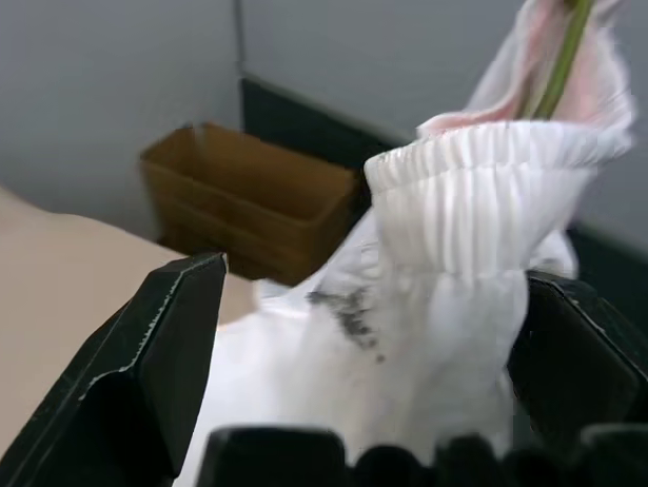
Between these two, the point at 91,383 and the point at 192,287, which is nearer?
the point at 91,383

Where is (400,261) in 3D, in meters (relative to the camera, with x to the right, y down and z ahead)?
(0.016, 0.004, 0.085)

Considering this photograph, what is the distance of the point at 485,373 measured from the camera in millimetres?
75

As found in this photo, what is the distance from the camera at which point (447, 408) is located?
0.08 metres

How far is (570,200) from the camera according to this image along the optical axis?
0.08m

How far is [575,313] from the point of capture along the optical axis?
7.0 centimetres

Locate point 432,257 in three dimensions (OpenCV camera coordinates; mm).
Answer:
(20, 3, 78)

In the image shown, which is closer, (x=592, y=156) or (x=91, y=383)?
(x=91, y=383)

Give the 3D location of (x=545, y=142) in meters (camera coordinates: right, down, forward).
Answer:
(0.039, -0.018, 0.074)

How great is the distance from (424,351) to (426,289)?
12 millimetres

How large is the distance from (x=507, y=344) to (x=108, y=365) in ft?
0.22

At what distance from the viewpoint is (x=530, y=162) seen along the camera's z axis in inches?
2.92

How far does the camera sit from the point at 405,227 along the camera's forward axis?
8.2 centimetres

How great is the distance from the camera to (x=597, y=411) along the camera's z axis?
6.6 centimetres

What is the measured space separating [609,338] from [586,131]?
0.124 feet

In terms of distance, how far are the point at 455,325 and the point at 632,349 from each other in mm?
27

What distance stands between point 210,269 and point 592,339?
7.3cm

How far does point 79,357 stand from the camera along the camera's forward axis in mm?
61

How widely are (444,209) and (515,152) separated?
16 millimetres

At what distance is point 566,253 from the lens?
0.09 m
